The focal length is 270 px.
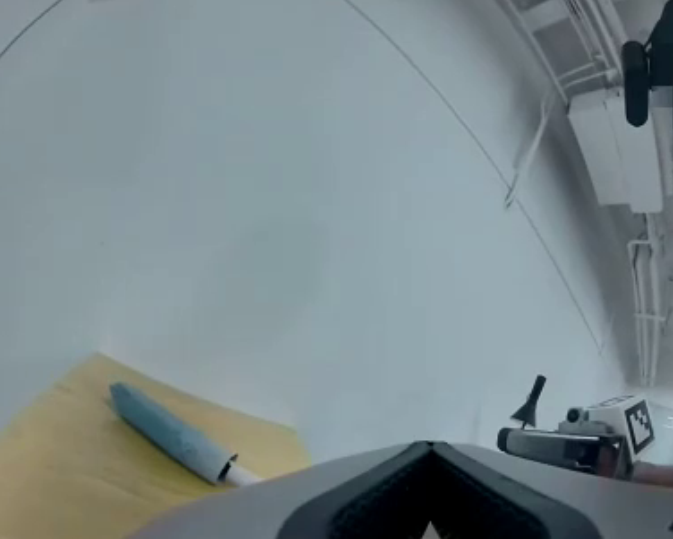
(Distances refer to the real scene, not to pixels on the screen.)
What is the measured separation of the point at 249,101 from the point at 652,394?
23.661ft

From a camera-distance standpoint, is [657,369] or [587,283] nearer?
[587,283]

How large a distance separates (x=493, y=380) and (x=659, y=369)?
5775mm

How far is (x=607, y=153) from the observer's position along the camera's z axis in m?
1.133

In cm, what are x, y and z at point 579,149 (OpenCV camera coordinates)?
(182.5, -106.5, 152.6)

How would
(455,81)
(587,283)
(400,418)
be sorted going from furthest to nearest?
(587,283) > (455,81) > (400,418)

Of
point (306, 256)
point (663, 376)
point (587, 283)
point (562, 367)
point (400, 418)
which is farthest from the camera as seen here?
point (663, 376)

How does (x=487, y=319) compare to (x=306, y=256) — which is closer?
(x=306, y=256)

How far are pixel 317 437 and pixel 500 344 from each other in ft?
3.300

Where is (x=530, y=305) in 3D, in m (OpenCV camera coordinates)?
(1.122, 0.192, 1.296)

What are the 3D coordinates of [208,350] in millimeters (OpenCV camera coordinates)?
(-353, 205, 727)

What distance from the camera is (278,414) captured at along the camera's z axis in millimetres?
781

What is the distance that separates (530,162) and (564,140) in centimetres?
78.0

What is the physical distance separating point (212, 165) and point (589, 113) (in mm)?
1928

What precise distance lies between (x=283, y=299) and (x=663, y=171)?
7.734 ft

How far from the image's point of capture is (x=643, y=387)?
2766 millimetres

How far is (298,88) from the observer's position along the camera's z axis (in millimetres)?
823

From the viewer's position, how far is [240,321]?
76.3cm

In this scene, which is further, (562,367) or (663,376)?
(663,376)

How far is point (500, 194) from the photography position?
117.5 centimetres

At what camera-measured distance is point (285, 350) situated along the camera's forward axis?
2.633 ft

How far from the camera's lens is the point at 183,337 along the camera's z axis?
0.706m

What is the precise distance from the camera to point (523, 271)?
1258 mm
